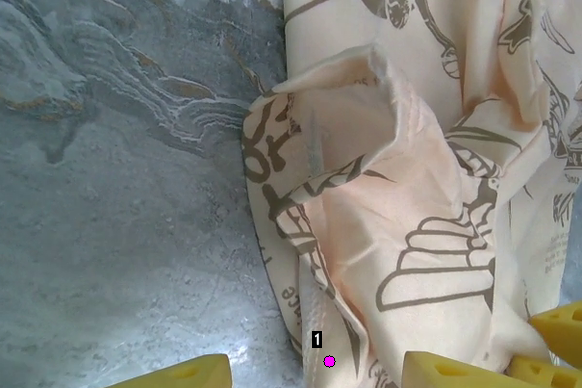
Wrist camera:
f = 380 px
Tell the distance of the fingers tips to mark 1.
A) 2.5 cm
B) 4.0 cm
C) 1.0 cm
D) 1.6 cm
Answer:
B
